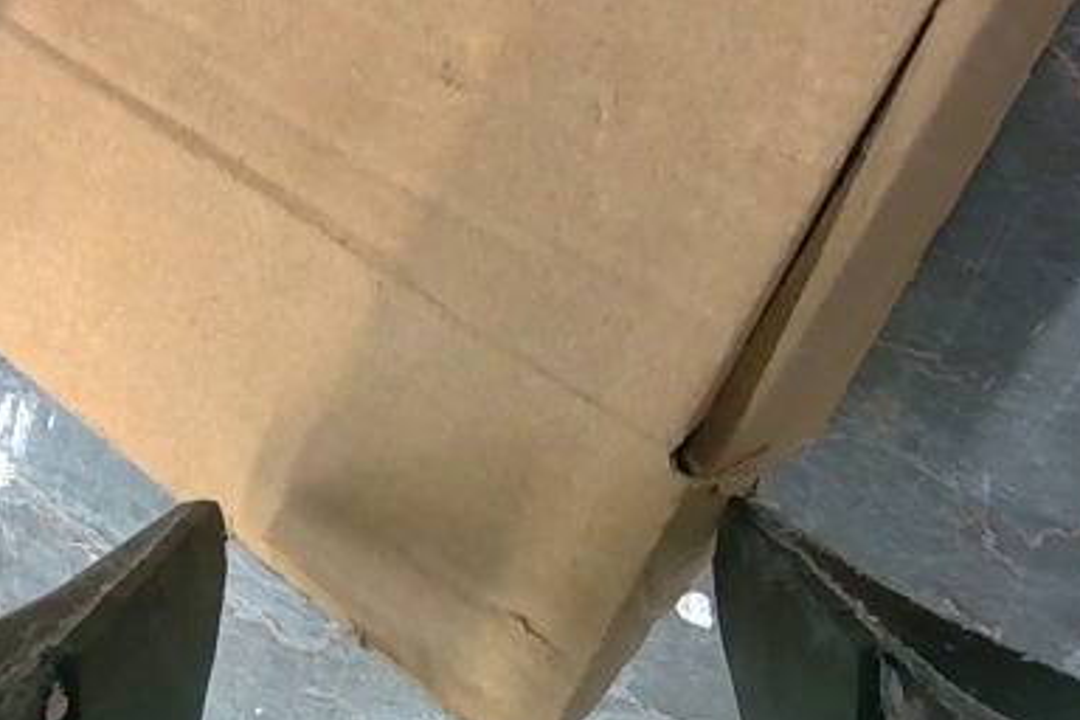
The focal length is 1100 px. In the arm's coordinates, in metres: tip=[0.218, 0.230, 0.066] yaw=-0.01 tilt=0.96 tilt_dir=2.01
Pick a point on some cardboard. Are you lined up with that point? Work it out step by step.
Cardboard: pixel (451, 127)
Spot straight below the gripper: (465, 529)
Offset right in the picture ≈ 0.002 m
Offset up in the picture ≈ 0.053 m
Picture right, in the arm's axes = (cos(yaw), sin(yaw)) = (cos(-0.01), sin(-0.01)) = (1.000, -0.010)
Picture up, in the arm's axes = (-sin(yaw), cos(yaw)) = (0.010, 1.000)
Move = offset right · picture right + offset up · picture up = 0.002 · (1.000, -0.010) + 0.053 · (0.010, 1.000) = (0.003, 0.053) m
Goal = tip + move = (0.218, 0.230) + (0.003, 0.053) = (0.221, 0.283) m
Distance to move = √(0.003² + 0.053²) = 0.053 m
Lined up (within 0.02 m)? 0.053 ≥ 0.02, so no
